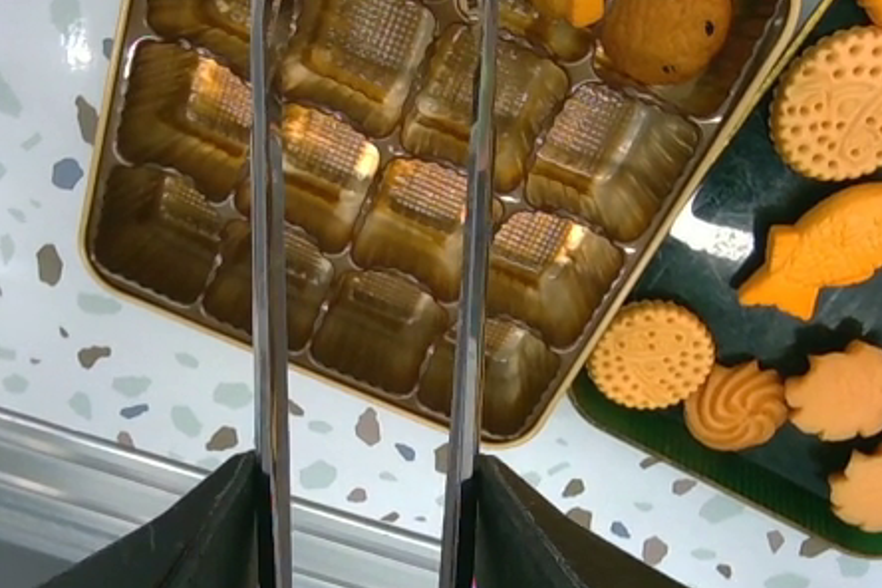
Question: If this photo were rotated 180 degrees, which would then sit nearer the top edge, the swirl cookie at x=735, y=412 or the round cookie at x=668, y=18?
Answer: the swirl cookie

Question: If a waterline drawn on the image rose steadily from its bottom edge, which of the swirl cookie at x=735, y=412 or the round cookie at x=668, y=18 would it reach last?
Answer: the round cookie

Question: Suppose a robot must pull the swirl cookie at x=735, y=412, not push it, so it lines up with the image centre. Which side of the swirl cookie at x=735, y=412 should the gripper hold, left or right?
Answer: left

